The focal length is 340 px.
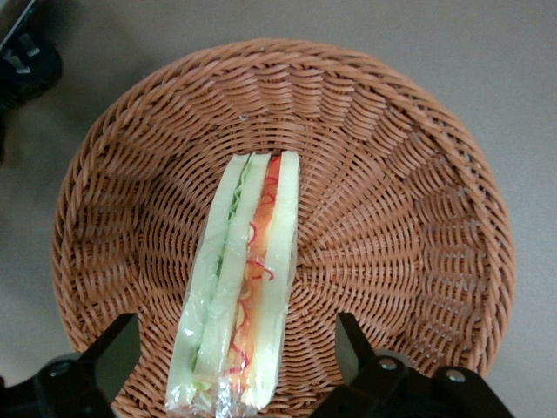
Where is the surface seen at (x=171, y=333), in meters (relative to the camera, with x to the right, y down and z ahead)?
(-0.090, 0.098, 0.274)

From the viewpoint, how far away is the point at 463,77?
233 millimetres

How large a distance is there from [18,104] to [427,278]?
12.90 inches

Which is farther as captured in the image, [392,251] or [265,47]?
[392,251]

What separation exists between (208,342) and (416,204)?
0.542 feet

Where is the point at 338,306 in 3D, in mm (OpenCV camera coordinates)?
(43, 70, 253)

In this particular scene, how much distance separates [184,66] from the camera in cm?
19.1

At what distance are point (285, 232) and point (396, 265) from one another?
0.331 ft

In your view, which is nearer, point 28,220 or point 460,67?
point 460,67

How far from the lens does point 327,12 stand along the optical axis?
234 millimetres

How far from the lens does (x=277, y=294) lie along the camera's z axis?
16.9 centimetres

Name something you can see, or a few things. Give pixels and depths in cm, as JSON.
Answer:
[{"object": "sandwich", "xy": [247, 279], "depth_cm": 17.0}, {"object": "basket", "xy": [408, 226], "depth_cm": 23.8}]

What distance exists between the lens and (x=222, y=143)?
24.2cm

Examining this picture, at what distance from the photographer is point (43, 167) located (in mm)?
270

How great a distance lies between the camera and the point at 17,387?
10.3 centimetres

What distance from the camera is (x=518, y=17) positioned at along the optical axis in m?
0.22

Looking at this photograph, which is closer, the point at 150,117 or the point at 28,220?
the point at 150,117

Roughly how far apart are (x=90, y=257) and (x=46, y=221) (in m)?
0.08
